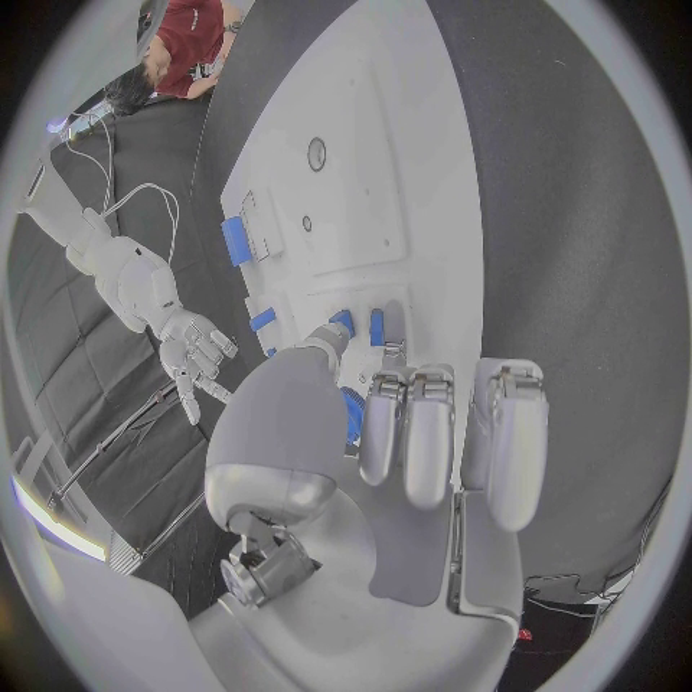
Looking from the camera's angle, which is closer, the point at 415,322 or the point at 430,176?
the point at 430,176

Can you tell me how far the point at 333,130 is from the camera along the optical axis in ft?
0.359

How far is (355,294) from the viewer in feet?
0.534

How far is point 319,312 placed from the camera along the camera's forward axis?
207mm

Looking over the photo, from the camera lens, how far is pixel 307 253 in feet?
0.591

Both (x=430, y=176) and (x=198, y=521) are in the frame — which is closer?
(x=430, y=176)

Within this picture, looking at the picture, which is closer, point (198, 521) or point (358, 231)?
point (358, 231)

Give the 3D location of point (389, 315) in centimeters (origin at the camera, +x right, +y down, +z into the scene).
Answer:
(3.1, -1.9, 14.9)

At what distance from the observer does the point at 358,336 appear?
18.3 cm

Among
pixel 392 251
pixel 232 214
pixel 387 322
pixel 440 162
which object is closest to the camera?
pixel 440 162

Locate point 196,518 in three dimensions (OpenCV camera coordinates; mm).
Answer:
(-878, 791, 746)

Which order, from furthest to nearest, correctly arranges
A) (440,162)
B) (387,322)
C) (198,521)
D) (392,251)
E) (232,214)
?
(198,521)
(232,214)
(387,322)
(392,251)
(440,162)

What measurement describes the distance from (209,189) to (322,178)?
0.420 m

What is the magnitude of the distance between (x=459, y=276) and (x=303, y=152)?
147mm

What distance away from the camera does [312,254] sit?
6.95 inches

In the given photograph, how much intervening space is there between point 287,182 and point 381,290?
12.8cm

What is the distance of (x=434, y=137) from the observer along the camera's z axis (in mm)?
82

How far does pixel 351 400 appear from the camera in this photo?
0.226 m

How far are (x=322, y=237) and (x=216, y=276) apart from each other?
0.540 metres

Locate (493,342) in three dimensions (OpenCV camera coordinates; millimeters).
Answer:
(99, -2, 114)

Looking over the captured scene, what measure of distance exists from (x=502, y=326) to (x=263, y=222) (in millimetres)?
242

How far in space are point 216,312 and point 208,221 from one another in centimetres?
68.1

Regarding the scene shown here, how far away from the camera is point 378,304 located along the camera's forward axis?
152 mm
